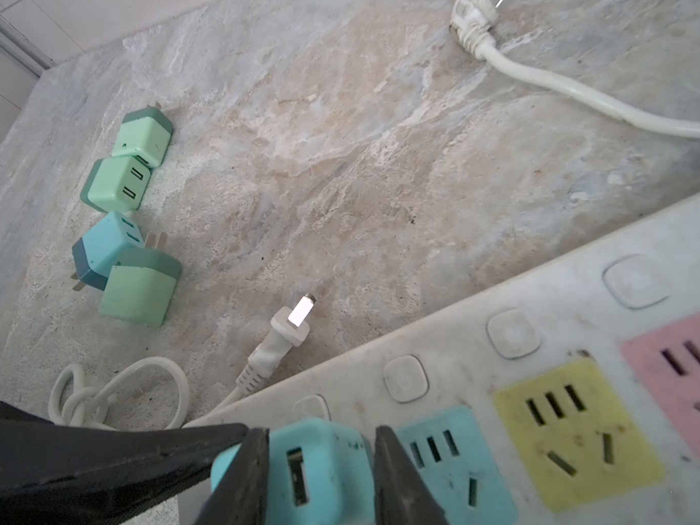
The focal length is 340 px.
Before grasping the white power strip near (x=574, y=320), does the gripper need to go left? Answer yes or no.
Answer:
no
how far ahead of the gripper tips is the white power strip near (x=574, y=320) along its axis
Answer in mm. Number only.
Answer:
36
